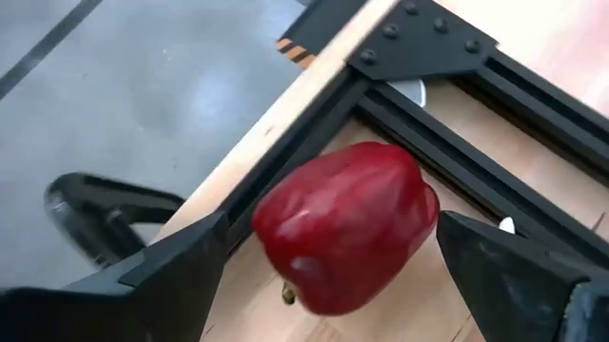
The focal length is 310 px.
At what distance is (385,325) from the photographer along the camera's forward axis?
0.168 metres

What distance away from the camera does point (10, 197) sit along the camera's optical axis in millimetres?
1214

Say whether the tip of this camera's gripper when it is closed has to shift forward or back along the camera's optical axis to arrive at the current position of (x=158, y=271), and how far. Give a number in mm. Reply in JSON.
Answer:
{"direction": "back", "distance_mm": 44}

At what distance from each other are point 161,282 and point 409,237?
10.1cm

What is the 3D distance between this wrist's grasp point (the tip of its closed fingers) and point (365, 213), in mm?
17

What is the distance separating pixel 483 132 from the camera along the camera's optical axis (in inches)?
7.22

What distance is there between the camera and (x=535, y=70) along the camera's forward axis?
0.184 m

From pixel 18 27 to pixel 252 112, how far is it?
1195 millimetres

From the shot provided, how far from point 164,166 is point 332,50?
1.126 meters

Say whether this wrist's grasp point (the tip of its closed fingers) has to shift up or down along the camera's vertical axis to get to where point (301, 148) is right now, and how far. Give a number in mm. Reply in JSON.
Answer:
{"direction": "up", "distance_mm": 32}

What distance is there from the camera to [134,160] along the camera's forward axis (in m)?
1.189

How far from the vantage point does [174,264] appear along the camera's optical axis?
71 mm

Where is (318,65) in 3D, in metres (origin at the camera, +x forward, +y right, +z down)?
(0.201, 0.005, -0.070)

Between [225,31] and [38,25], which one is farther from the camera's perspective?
[38,25]

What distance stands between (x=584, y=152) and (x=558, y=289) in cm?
14.7

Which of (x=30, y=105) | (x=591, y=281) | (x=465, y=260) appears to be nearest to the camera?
(x=591, y=281)

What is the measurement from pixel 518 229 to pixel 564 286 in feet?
0.374

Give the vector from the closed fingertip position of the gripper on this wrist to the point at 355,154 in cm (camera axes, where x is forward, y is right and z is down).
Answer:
(3.2, 1.0, -2.7)

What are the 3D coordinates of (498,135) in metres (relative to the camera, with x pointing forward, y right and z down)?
(0.182, 0.111, -0.022)

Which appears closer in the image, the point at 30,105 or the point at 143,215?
the point at 143,215

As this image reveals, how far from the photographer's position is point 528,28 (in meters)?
0.190

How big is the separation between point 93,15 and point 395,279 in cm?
172.9

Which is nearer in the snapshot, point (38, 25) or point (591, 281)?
point (591, 281)

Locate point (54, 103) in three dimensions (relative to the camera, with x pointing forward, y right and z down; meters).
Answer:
(1.283, -1.075, -0.291)

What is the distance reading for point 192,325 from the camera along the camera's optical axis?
0.080 m

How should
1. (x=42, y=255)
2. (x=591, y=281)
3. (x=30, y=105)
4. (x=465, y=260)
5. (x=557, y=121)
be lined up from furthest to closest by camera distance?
1. (x=30, y=105)
2. (x=42, y=255)
3. (x=557, y=121)
4. (x=465, y=260)
5. (x=591, y=281)

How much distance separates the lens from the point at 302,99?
0.640 ft
